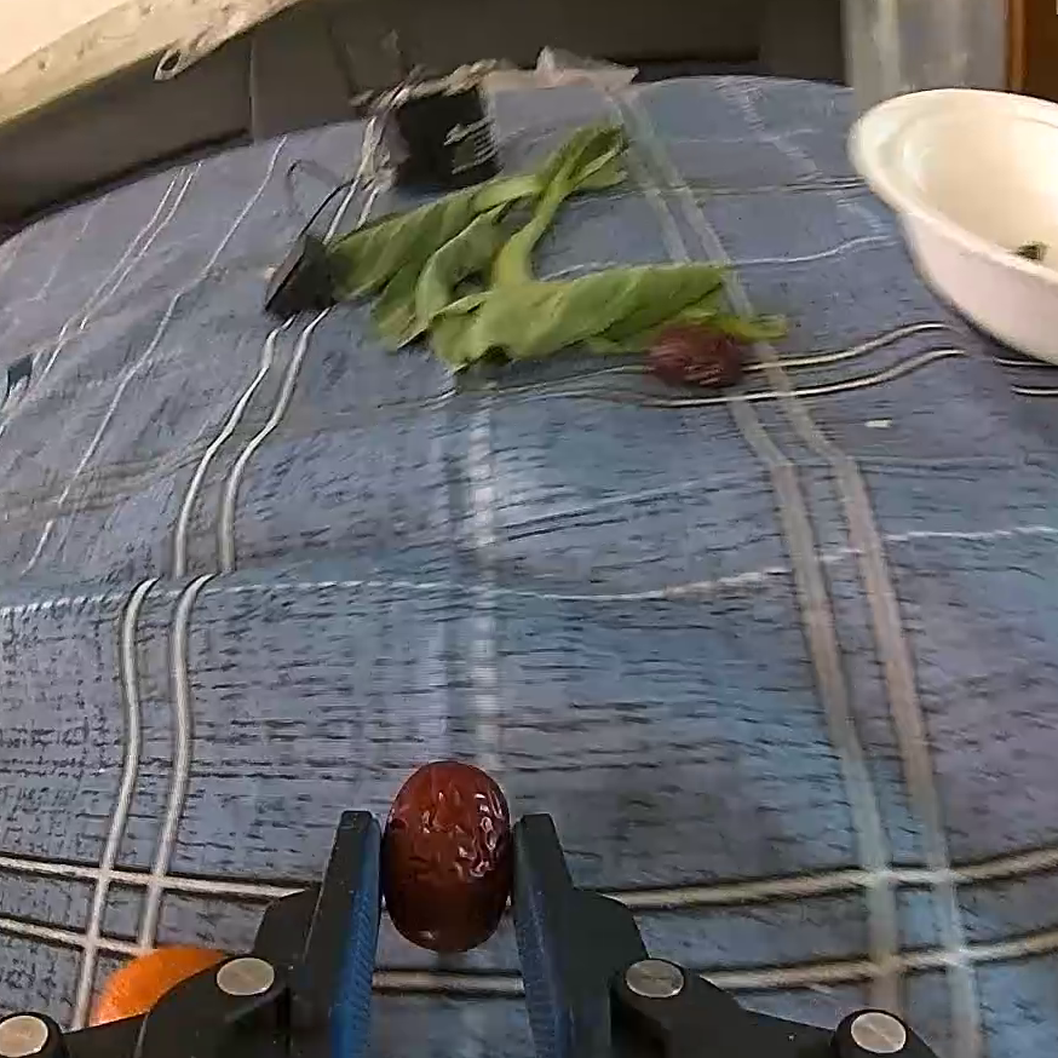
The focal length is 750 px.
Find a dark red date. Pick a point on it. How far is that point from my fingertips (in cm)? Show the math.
Where the fingertips would meet: at (442, 845), depth ≈ 12.9 cm
Dark red date: at (449, 855), depth ≈ 11.1 cm
Forward = object depth - fingertip depth = 11.1 - 12.9 = -1.8 cm
Right of the fingertips ≈ 0.1 cm
Down from the fingertips ≈ -0.4 cm
Distance = √(forward² + right² + down²) = √((-1.8)² + 0.1² + (-0.4)²) = 1.8 cm
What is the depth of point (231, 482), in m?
0.203
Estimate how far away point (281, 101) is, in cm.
94.8
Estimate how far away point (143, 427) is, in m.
0.252
